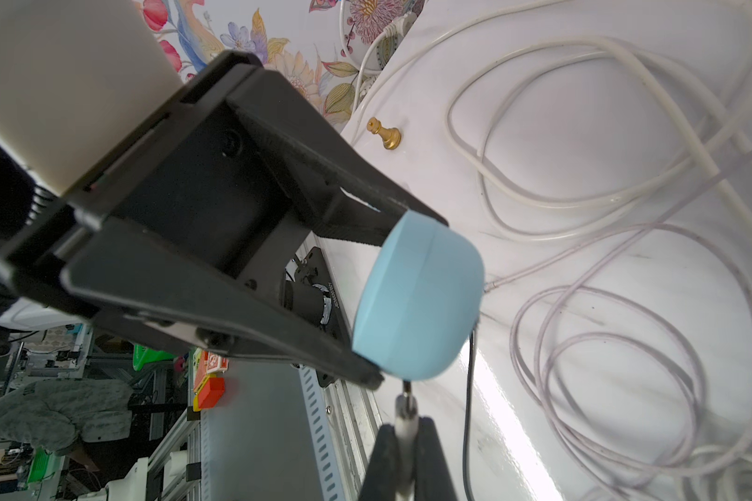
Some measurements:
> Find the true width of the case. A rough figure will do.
28 millimetres
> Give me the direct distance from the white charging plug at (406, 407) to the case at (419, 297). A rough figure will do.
32 millimetres
